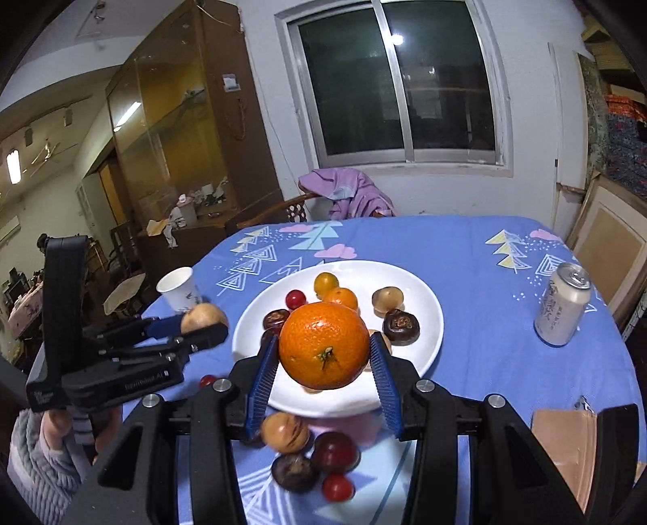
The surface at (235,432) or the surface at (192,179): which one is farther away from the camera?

The surface at (192,179)

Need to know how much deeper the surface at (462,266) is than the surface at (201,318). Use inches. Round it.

7 inches

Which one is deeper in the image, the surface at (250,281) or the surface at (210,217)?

The surface at (210,217)

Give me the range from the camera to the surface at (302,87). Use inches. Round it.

47 inches

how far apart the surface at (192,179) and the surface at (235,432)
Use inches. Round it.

61 inches

